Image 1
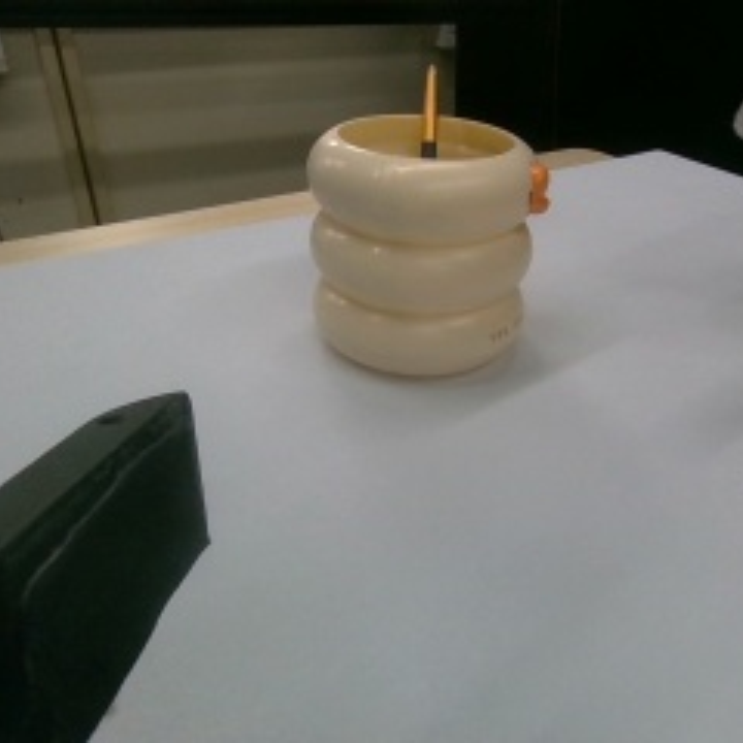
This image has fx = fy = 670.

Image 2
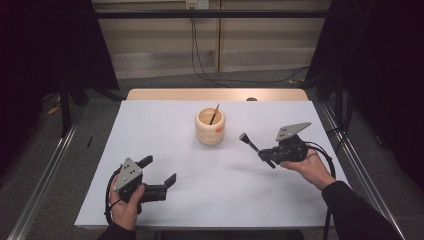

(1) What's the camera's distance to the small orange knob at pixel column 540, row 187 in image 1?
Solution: Approximately 28 centimetres.
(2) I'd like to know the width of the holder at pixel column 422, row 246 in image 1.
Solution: Something like 10 centimetres.
